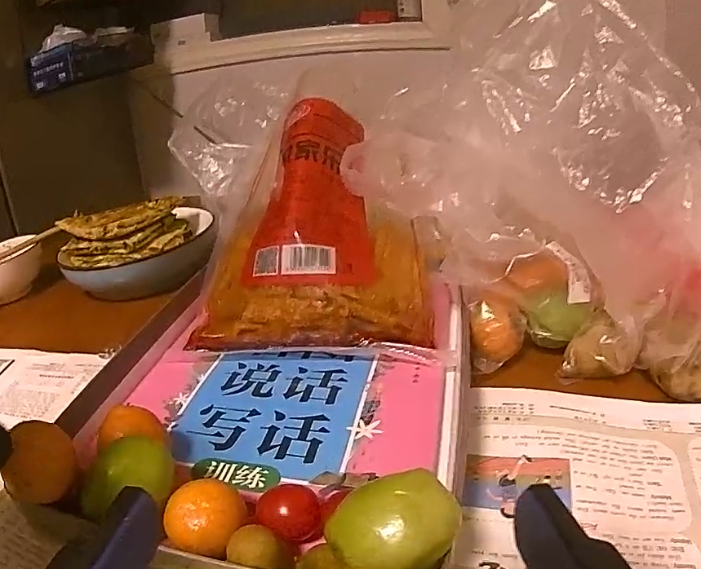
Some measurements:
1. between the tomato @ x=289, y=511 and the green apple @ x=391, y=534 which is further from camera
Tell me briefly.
That's the tomato.
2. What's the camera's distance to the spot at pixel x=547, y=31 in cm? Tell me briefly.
Approximately 28.9 centimeters.
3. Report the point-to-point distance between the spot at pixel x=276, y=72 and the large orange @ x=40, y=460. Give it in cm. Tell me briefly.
Roughly 128.6 centimeters.
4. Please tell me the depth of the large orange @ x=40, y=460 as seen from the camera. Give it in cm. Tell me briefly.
Roughly 18.1 centimeters.
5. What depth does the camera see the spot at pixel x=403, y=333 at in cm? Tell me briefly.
Approximately 34.1 centimeters.
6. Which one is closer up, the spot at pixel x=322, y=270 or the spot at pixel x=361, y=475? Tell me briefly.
Pretty sure it's the spot at pixel x=361, y=475.
